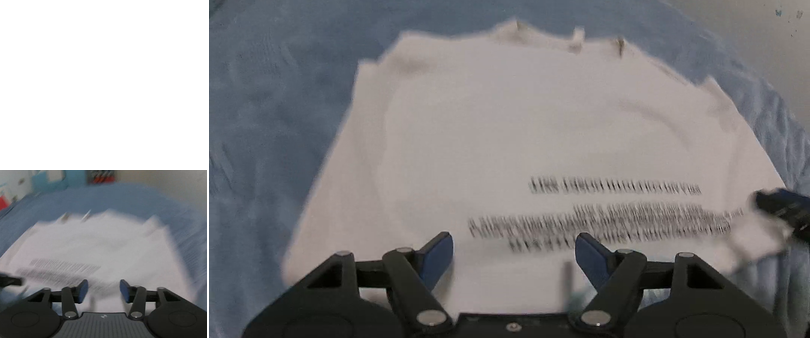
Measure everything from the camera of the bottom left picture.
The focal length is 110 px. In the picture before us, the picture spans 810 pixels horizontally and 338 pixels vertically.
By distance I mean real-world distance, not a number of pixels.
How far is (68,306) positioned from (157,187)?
100.14 inches

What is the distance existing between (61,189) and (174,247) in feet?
7.014

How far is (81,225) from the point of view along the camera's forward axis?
0.340m

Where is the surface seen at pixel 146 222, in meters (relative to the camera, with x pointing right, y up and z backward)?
(0.124, 0.090, -0.301)

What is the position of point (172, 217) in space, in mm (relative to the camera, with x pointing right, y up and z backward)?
(236, 124, -317)

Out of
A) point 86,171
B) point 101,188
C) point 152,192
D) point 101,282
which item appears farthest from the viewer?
point 86,171

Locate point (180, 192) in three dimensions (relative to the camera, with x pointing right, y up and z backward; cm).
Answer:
(114.2, 92.8, -120.2)

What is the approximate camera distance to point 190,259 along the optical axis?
0.603 ft

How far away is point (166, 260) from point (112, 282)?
11.6 cm

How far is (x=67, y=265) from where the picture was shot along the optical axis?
0.728 ft

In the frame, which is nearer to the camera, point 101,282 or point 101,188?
point 101,282

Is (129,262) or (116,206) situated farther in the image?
(116,206)

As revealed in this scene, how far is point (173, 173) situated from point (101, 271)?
2000 millimetres

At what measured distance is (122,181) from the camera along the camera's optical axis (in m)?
1.999

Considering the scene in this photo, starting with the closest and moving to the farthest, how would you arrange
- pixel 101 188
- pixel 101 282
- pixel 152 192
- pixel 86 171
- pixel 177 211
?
pixel 101 282 → pixel 177 211 → pixel 152 192 → pixel 101 188 → pixel 86 171

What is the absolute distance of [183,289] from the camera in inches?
5.62

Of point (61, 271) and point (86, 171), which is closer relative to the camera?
point (61, 271)

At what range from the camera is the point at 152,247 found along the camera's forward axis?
0.230 m

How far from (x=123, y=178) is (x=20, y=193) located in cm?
202.2

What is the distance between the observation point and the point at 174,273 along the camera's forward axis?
17.1 cm

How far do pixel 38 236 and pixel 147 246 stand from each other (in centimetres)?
32.5

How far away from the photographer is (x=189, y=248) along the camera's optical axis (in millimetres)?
209

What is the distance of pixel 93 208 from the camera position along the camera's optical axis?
17.33 inches
